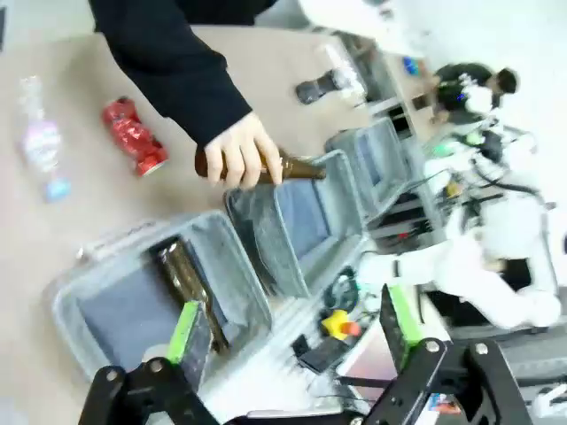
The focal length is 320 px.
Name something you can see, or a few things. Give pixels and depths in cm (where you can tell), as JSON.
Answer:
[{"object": "brown bottle", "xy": [297, 166]}, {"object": "slim black can", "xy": [319, 87], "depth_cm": 73.2}, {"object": "crushed red can", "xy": [133, 135], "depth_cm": 41.5}]

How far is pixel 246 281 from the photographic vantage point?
49.9 cm

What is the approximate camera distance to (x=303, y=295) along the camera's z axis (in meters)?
0.54

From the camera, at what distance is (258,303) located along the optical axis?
0.51 metres

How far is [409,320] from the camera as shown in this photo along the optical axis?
0.11 meters

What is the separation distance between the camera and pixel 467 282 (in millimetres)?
807

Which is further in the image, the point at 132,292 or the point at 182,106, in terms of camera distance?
the point at 132,292

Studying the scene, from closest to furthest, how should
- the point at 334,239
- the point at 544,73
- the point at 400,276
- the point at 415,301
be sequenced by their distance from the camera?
the point at 334,239, the point at 400,276, the point at 415,301, the point at 544,73

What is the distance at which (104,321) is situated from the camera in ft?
1.20

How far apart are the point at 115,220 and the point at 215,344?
0.24m

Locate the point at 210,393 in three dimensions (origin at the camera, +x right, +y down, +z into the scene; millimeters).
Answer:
(-99, 239, 383)

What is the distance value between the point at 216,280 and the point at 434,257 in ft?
2.30

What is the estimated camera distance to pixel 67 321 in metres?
0.30

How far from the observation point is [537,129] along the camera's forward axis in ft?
8.38

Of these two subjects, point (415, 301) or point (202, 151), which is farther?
point (415, 301)

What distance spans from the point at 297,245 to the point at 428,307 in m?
0.91

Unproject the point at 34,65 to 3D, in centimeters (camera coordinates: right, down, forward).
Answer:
(-36.9, -22.6, 33.4)

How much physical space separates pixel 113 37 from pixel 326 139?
24.02 inches
